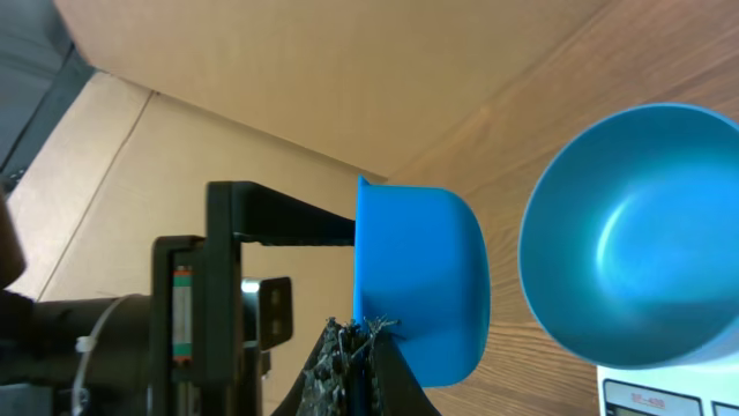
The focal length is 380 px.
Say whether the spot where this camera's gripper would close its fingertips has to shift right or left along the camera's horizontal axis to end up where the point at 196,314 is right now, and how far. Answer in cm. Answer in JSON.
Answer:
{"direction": "left", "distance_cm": 5.6}

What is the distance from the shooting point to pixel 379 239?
0.11m

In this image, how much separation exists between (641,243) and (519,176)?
232 mm

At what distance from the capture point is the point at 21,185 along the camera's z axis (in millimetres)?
724

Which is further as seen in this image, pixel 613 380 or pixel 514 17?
pixel 514 17

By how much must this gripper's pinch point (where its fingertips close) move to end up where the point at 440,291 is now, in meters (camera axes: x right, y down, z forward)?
(0.021, -0.011, 0.010)

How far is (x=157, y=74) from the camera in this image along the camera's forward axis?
2.481 ft

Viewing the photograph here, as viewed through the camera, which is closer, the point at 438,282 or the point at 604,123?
the point at 438,282

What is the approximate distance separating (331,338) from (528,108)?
0.53m

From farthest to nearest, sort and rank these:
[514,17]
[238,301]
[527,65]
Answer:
1. [527,65]
2. [514,17]
3. [238,301]

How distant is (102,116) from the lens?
79.8 cm

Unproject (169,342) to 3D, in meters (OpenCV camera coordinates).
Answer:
(-0.064, 0.044, 0.121)

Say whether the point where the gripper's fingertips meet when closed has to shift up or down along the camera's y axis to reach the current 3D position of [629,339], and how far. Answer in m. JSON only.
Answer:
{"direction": "down", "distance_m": 0.053}

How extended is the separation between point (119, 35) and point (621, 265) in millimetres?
824

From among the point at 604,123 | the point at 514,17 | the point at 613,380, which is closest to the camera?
the point at 604,123

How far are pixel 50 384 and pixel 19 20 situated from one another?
279.0 centimetres

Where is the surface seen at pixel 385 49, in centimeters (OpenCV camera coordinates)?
(2.9, -24.4, 58.0)

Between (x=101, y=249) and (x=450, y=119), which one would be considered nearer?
(x=450, y=119)

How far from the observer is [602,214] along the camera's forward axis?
12.11 inches

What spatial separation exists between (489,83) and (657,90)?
280mm

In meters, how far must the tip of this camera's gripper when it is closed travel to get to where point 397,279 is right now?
0.02

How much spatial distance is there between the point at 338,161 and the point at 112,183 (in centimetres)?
51.6

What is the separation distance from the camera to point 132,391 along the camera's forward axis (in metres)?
0.12

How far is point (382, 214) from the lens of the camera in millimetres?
112

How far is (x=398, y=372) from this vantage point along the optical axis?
0.220 feet

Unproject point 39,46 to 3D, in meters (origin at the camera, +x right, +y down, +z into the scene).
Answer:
(-1.788, -0.875, 2.036)

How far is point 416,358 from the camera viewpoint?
0.10 meters
